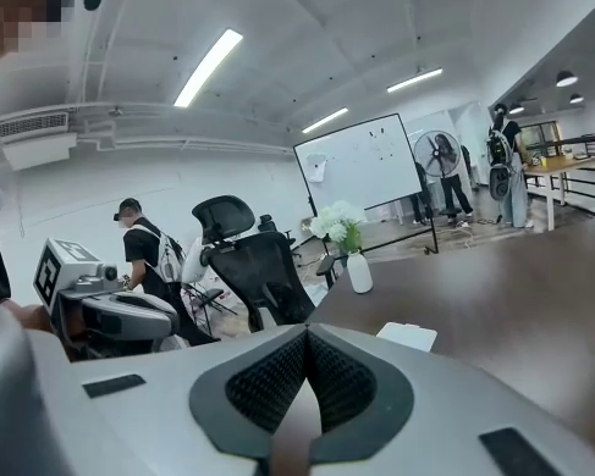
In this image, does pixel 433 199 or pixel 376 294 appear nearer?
pixel 376 294

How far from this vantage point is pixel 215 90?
290.6 centimetres

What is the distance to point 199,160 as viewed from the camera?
3333 mm

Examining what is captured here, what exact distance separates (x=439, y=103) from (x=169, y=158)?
629.1 cm

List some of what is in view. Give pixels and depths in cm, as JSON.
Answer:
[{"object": "white lid", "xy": [408, 335], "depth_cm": 25.4}]

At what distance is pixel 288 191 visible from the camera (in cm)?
517.4

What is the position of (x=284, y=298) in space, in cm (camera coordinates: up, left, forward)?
(-32.8, 7.5, 97.2)

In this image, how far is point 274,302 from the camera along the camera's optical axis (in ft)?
3.200

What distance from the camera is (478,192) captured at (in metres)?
3.333

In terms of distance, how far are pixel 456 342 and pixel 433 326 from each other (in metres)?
0.062

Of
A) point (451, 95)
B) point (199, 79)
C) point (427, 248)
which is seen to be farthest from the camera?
point (451, 95)

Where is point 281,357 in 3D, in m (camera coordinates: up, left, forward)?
(-0.060, 0.009, 0.083)

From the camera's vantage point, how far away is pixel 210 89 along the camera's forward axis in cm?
282.7

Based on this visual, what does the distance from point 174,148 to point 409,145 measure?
3843 millimetres

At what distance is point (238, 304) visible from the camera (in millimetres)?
2713

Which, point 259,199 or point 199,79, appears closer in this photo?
point 199,79

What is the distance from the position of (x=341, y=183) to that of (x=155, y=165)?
3117 millimetres

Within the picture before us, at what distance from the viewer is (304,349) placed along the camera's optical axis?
101 millimetres
